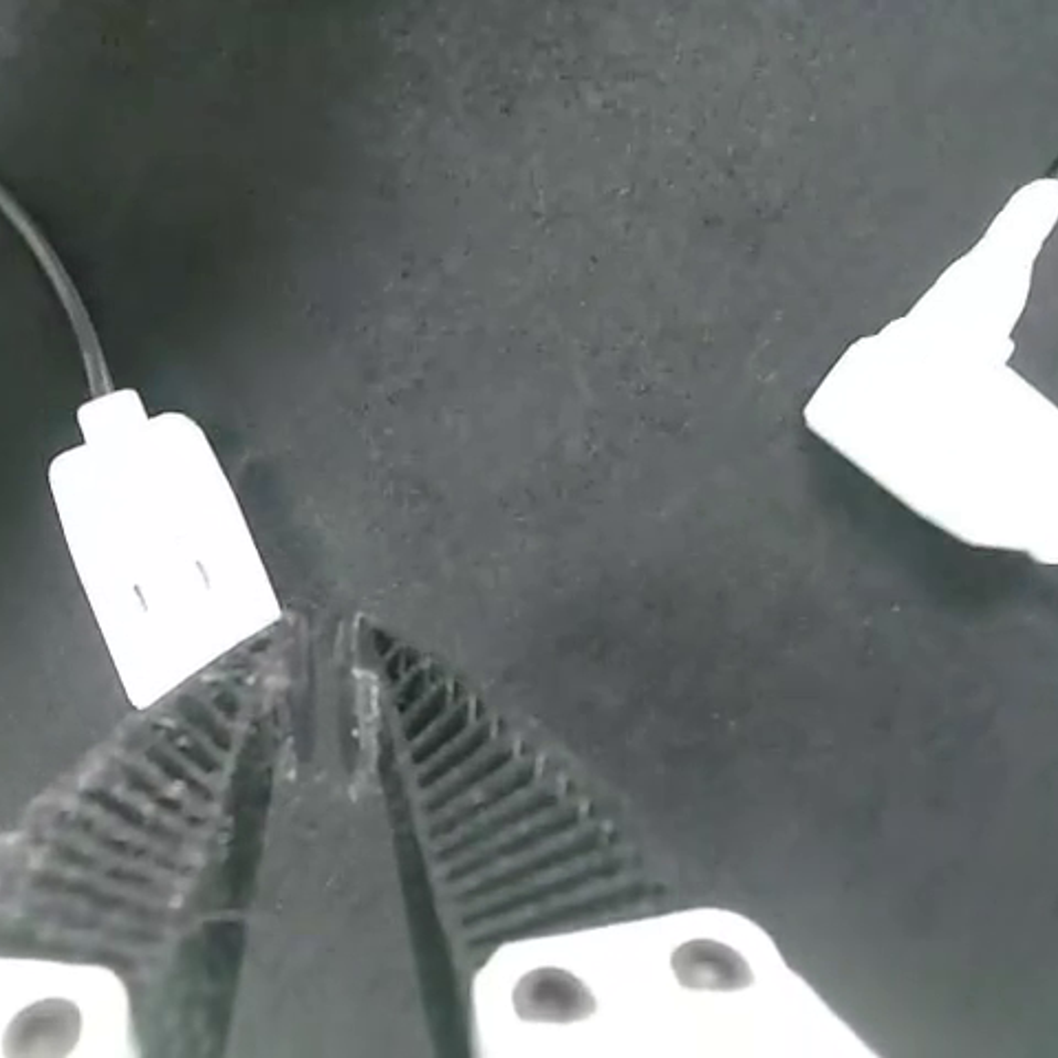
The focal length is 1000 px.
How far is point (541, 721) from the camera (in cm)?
21.1
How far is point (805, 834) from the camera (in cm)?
21.7
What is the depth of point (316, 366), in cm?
20.0
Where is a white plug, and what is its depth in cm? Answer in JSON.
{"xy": [173, 578], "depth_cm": 18.3}
